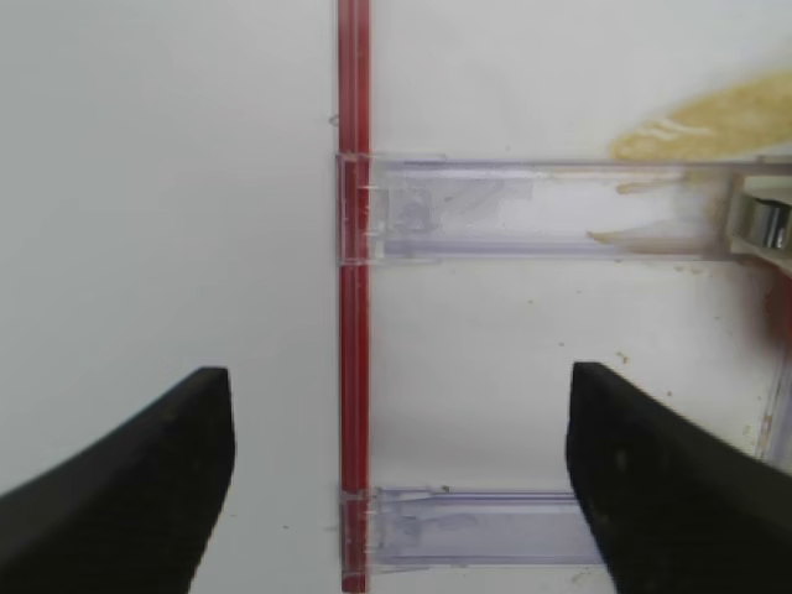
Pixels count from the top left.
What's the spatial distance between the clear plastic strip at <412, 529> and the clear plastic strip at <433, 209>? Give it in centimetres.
13.6
